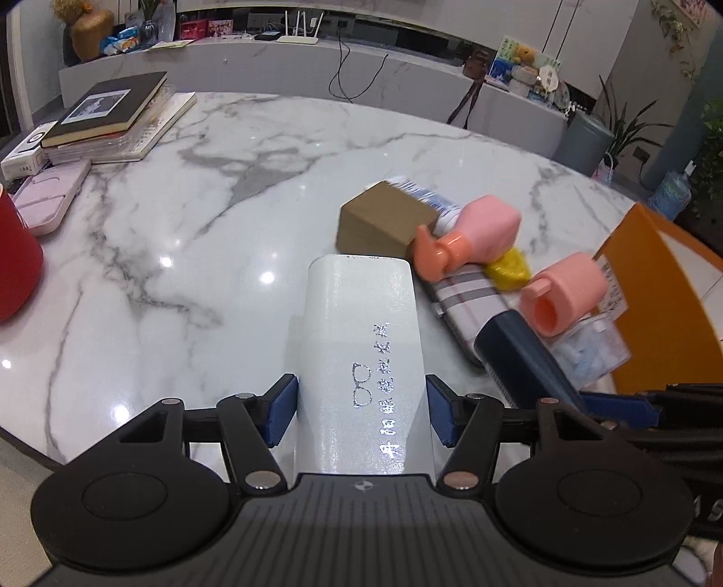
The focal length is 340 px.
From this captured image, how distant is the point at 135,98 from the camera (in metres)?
0.328

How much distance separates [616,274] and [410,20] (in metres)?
1.824

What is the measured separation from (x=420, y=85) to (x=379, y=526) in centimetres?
180.1

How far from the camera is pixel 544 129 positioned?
1.522m

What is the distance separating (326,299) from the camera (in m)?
0.165

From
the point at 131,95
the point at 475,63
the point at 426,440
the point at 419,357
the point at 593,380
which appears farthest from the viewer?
the point at 475,63

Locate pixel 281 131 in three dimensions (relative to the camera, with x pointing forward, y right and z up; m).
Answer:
(0.406, -0.109, 0.228)

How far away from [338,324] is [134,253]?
0.209 metres

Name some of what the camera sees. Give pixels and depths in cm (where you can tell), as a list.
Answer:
- brown cardboard box [384,221]: 24.3 cm
- white glasses case [361,361]
- marble table [190,235]: 26.3 cm

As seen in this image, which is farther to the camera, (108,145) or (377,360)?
(108,145)

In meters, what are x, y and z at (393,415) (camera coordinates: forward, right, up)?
(0.132, 0.013, -0.047)

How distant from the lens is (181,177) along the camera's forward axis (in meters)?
0.311

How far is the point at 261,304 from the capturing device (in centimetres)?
23.5

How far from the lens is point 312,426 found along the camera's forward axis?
5.06 inches

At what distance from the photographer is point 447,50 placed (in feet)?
4.836

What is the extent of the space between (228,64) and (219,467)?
1.859 meters

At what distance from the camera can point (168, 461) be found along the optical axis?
0.193 feet

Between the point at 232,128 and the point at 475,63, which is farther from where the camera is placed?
the point at 475,63
